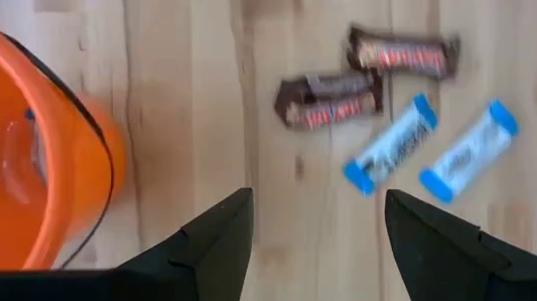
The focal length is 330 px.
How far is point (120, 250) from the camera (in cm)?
28.3
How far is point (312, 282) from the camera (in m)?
0.291
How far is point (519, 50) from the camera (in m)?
0.292
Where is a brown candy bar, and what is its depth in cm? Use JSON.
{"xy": [390, 52], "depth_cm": 26.8}
